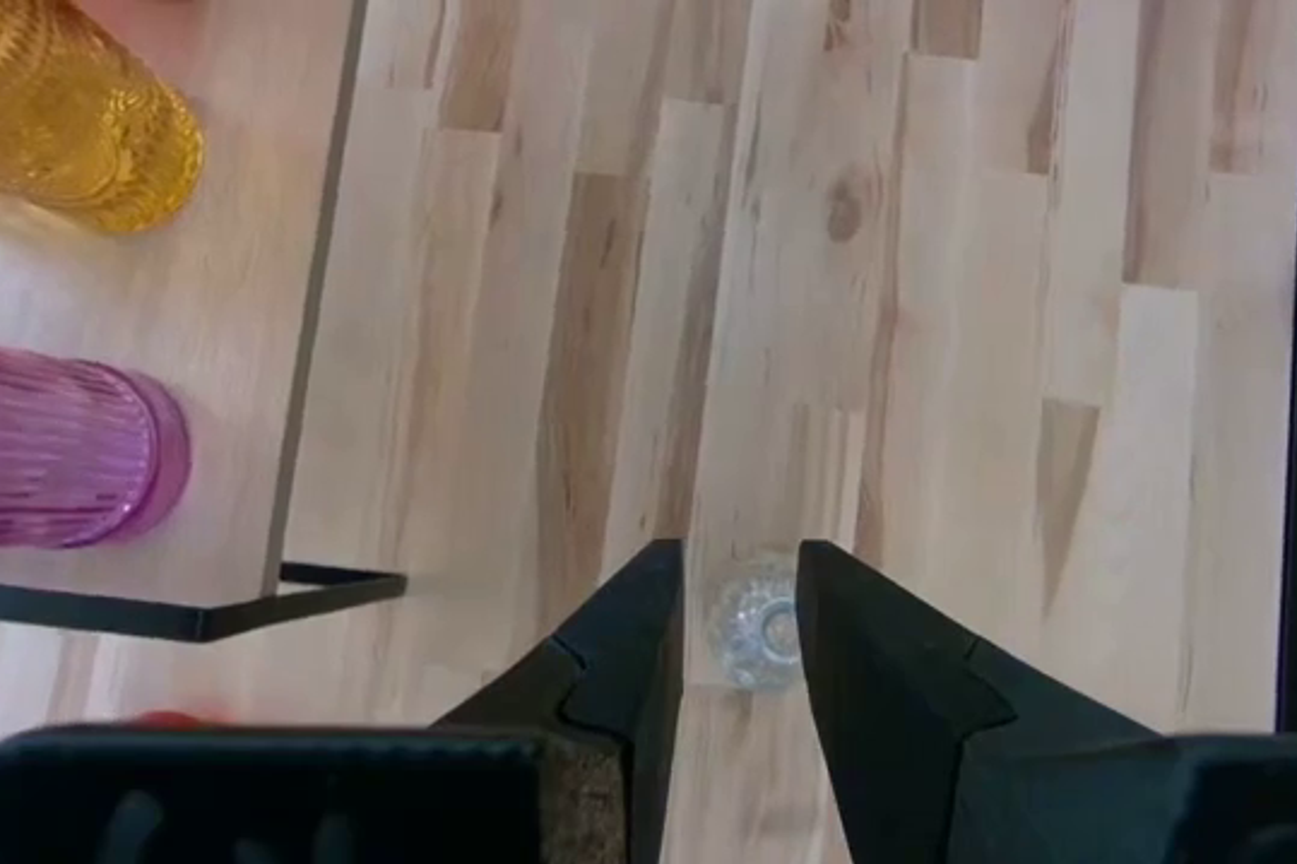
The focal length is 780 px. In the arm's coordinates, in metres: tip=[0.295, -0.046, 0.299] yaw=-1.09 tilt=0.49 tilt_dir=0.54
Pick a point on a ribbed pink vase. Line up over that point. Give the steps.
Ribbed pink vase: pixel (44, 436)
Spot straight below the gripper: (720, 558)
Gap right in the picture ≈ -0.193 m
Gap up in the picture ≈ 0.035 m
Picture right, in the arm's axes = (cos(yaw), sin(yaw)) = (cos(-1.09), sin(-1.09)) = (0.462, -0.887)
Picture up, in the arm's axes = (-sin(yaw), cos(yaw)) = (0.887, 0.462)
Move = gap right · picture right + gap up · picture up = -0.193 · (0.462, -0.887) + 0.035 · (0.887, 0.462) = (-0.058, 0.187) m
Goal = tip + move = (0.295, -0.046) + (-0.058, 0.187) = (0.237, 0.141) m
Distance to move = √((-0.058)² + 0.187²) = 0.196 m
Lined up to begin with (within 0.02 m)? 0.196 ≥ 0.02, so no
